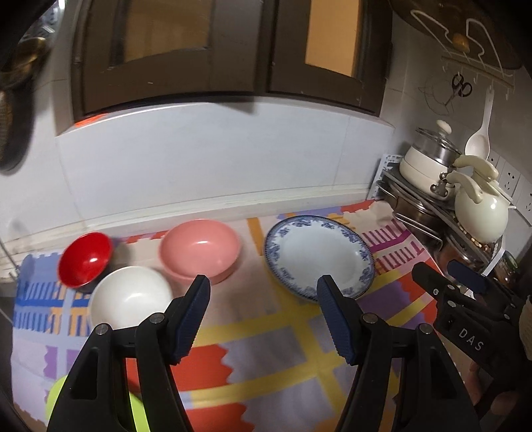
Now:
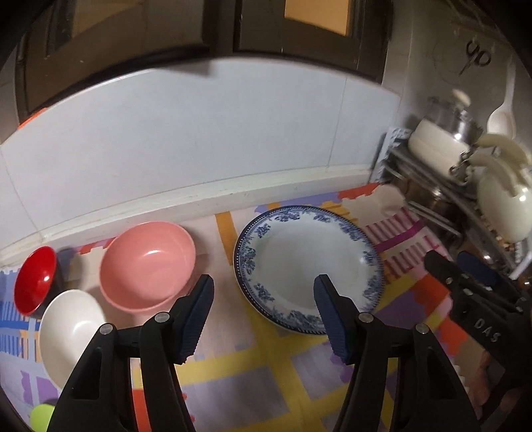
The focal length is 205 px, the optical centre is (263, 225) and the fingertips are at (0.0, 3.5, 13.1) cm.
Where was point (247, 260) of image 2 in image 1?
[273, 251]
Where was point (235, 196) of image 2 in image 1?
[262, 206]
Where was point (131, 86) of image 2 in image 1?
[192, 113]
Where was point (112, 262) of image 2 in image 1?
[170, 247]
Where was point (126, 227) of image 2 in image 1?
[175, 223]
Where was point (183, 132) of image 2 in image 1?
[228, 153]
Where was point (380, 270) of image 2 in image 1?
[373, 263]
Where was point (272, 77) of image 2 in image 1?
[295, 117]
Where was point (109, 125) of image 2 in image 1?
[171, 141]
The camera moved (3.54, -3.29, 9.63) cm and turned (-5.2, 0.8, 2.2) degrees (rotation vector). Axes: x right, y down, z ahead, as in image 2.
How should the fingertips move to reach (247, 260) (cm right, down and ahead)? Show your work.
Same point in image 1: (273, 251)
Lens distortion: small
With the camera's turn undone = (273, 251) rotated by (5.2, -0.8, -2.2) degrees = (271, 232)
Shift in y = 232 - 260 = -28 px
Pixels from centre = 232 - 225 = 7 px
Depth = (focal length * move down - pixels from centre * move ahead) / shift = (205 * (-3.29) - 7 * 9.63) / (-28) = (-674.45 - 67.41) / (-28) = -741.86 / (-28) = 26.5 cm
Right of the camera = (x - centre x) * depth / focal length = (247 - 263) * 26.5 / 205 = -2.1 cm
Down from the camera = (y - centre y) * depth / focal length = (260 - 225) * 26.5 / 205 = 4.5 cm
Offset = (right, down, depth) - fingertips = (-2.1, 4.5, 26.5) - (0.0, 3.5, 13.1) = (-2.1, 1.0, 13.4) cm
Between the fingers? no
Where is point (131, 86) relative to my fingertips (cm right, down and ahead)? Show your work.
Same point in image 1: (192, 113)
Lens distortion: too large to triangulate
Depth ≈ 16.3 cm
Right of the camera ≈ -15.9 cm
Down from the camera ≈ -16.8 cm
Offset = (right, down, depth) - fingertips = (-15.9, -16.8, 16.3) - (0.0, 3.5, 13.1) = (-15.9, -20.3, 3.2) cm
Between the fingers? no
